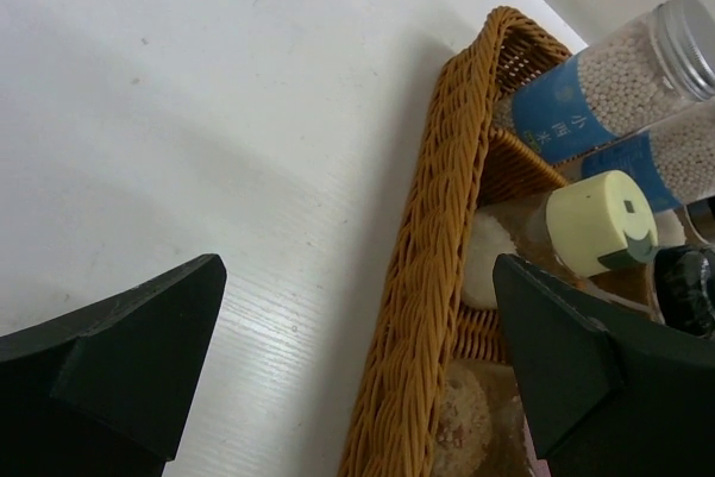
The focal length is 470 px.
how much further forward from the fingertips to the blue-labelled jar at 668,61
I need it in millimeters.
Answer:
Still 127 millimeters.
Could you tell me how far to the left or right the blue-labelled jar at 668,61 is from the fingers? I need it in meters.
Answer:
From here, 0.156 meters right.
